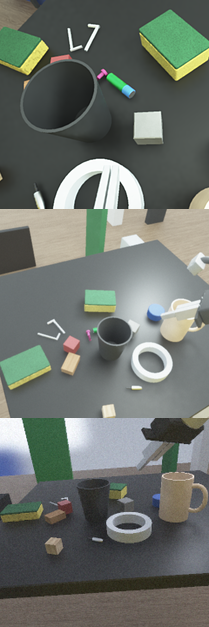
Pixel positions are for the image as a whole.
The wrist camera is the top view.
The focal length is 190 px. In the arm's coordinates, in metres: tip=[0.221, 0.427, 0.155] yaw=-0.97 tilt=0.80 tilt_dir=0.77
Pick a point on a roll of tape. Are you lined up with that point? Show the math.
Roll of tape: at (92, 170)
Where the gripper would land if it went straight down: (141, 182)
Error right in the image ≈ -0.056 m
Error up in the image ≈ 0.013 m
Image right, in the arm's axes = (cos(yaw), sin(yaw)) = (cos(-0.97), sin(-0.97)) = (0.565, -0.825)
Image up, in the arm's axes = (-sin(yaw), cos(yaw)) = (0.825, 0.565)
Move = error right * image right + error up * image up = -0.056 * (0.565, -0.825) + 0.013 * (0.825, 0.565) = (-0.021, 0.054) m
Goal = tip + move = (0.221, 0.427) + (-0.021, 0.054) = (0.200, 0.481) m
Length of the move = sqrt((-0.021)^2 + 0.054^2) = 0.058 m
Lined up (within 0.02 m)? 0.058 >= 0.02, so no
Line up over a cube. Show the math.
Cube: at (148, 128)
Where the gripper would land if it went straight down: (141, 182)
Error right in the image ≈ 0.015 m
Error up in the image ≈ 0.059 m
Image right, in the arm's axes = (cos(yaw), sin(yaw)) = (cos(-0.97), sin(-0.97)) = (0.565, -0.825)
Image up, in the arm's axes = (-sin(yaw), cos(yaw)) = (0.825, 0.565)
Move = error right * image right + error up * image up = 0.015 * (0.565, -0.825) + 0.059 * (0.825, 0.565) = (0.057, 0.021) m
Goal = tip + move = (0.221, 0.427) + (0.057, 0.021) = (0.278, 0.448) m
Length of the move = sqrt(0.057^2 + 0.021^2) = 0.061 m
Lined up before the move (within 0.02 m)? 0.061 >= 0.02, so no
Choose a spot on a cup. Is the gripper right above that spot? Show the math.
Cup: at (66, 102)
Where the gripper would land if it went straight down: (141, 182)
Error right in the image ≈ -0.097 m
Error up in the image ≈ 0.102 m
Image right, in the arm's axes = (cos(yaw), sin(yaw)) = (cos(-0.97), sin(-0.97)) = (0.565, -0.825)
Image up, in the arm's axes = (-sin(yaw), cos(yaw)) = (0.825, 0.565)
Move = error right * image right + error up * image up = -0.097 * (0.565, -0.825) + 0.102 * (0.825, 0.565) = (0.029, 0.138) m
Goal = tip + move = (0.221, 0.427) + (0.029, 0.138) = (0.250, 0.565) m
Length of the move = sqrt(0.029^2 + 0.138^2) = 0.141 m
Lined up (within 0.02 m)? 0.141 >= 0.02, so no
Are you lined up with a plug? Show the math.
Plug: at (39, 198)
Where the gripper would land if it went straight down: (141, 182)
Error right in the image ≈ -0.130 m
Error up in the image ≈ -0.019 m
Image right, in the arm's axes = (cos(yaw), sin(yaw)) = (cos(-0.97), sin(-0.97)) = (0.565, -0.825)
Image up, in the arm's axes = (-sin(yaw), cos(yaw)) = (0.825, 0.565)
Move = error right * image right + error up * image up = -0.130 * (0.565, -0.825) + (-0.019) * (0.825, 0.565) = (-0.089, 0.097) m
Goal = tip + move = (0.221, 0.427) + (-0.089, 0.097) = (0.132, 0.524) m
Length of the move = sqrt((-0.089)^2 + 0.097^2) = 0.132 m
Lined up (within 0.02 m)? 0.132 >= 0.02, so no
